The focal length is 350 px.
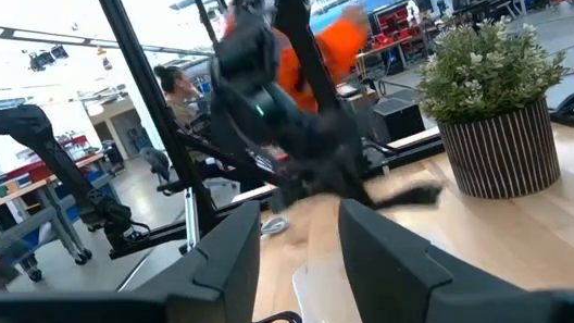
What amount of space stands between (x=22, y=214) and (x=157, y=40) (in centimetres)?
267.8

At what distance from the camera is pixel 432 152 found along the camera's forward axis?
74.0 centimetres

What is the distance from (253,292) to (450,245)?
40.3 cm

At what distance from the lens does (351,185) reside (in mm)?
451

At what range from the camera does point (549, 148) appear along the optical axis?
0.479m

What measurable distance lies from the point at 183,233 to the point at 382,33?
4952 mm

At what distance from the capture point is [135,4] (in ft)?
14.407

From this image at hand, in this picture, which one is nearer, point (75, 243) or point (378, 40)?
point (75, 243)

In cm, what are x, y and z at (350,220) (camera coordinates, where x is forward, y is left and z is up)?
(9.8, -1.7, -1.6)

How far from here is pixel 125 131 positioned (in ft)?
15.879

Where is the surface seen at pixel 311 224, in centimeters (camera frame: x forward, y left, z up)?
(62.9, -4.2, -11.1)

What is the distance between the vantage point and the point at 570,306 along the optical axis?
0.124 feet

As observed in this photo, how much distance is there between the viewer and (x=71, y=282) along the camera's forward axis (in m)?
3.084

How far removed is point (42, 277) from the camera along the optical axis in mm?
3482

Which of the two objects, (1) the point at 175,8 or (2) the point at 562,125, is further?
(1) the point at 175,8

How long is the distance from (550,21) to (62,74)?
6925mm

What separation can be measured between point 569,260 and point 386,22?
5.256 m

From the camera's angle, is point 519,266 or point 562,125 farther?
point 562,125

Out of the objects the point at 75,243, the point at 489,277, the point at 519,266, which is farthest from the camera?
the point at 75,243

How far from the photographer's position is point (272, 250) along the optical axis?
586 mm

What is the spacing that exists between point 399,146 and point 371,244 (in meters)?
0.748

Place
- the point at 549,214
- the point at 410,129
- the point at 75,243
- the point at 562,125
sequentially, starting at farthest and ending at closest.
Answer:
the point at 75,243 > the point at 410,129 > the point at 562,125 > the point at 549,214

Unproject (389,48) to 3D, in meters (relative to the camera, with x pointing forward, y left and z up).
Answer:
(5.088, -1.465, 1.621)
